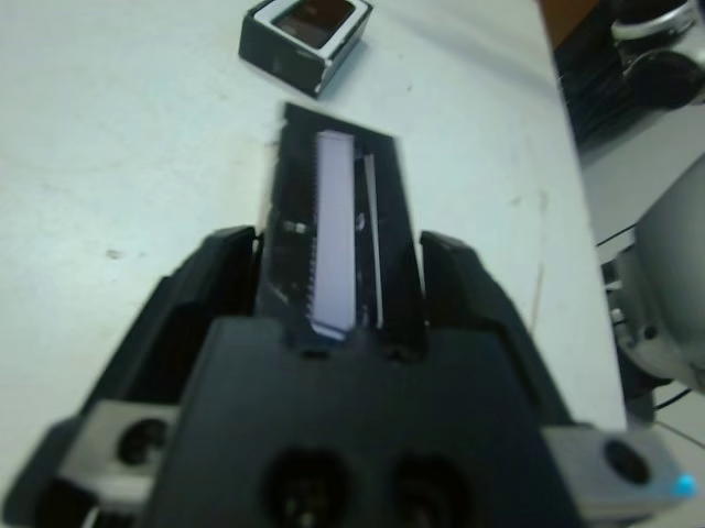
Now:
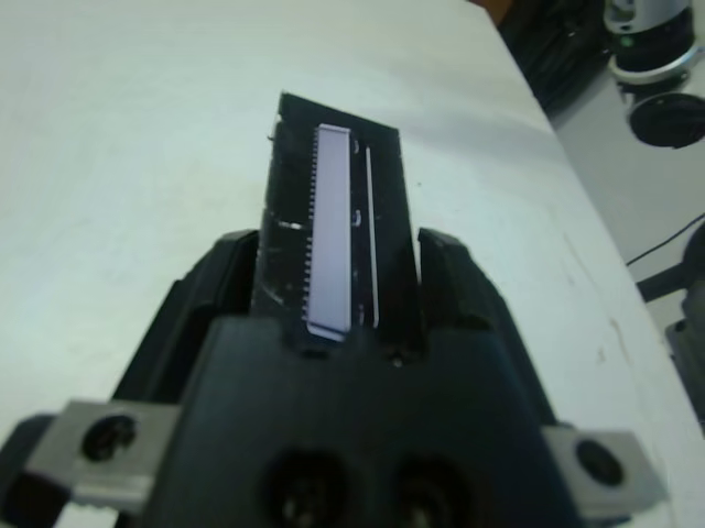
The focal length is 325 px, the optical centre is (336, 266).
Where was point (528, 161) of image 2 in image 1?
[522, 85]
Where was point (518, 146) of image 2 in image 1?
[517, 75]
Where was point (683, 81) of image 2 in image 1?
[674, 39]
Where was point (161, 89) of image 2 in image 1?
out of view
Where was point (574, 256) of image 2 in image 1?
[530, 148]
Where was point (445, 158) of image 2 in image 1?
[441, 54]
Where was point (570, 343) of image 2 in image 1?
[491, 184]
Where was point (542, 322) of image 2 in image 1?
[473, 164]
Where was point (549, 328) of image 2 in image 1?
[477, 169]
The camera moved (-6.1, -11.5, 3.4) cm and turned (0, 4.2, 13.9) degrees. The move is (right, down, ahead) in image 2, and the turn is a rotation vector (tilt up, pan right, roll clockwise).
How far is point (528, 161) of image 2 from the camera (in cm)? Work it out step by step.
Match in image 1: (522, 85)
Lens distortion: small
With the camera's turn undone = (522, 85) rotated by (0, -4.2, -13.9) degrees = (445, 56)
Parallax in y = 56 - 161 = -105 px
Pixels from centre = 56 - 266 = -210 px
Depth = (focal length · move down - pixels from centre · move ahead) / parallax = (325 · (-11.5) - (-210) · 3.4) / (-105) = (-3737.5 - (-714)) / (-105) = -3023.5 / (-105) = 28.8 cm
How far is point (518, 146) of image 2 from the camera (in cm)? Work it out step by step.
Match in image 1: (517, 75)
Lens distortion: small
With the camera's turn undone = (517, 75) rotated by (0, -4.2, -13.9) degrees = (438, 47)
Parallax in y = 47 - 146 = -99 px
Pixels from centre = 47 - 266 = -219 px
Depth = (focal length · move down - pixels from centre · move ahead) / parallax = (325 · (-11.5) - (-219) · 3.4) / (-99) = (-3737.5 - (-744.6)) / (-99) = -2992.9 / (-99) = 30.2 cm
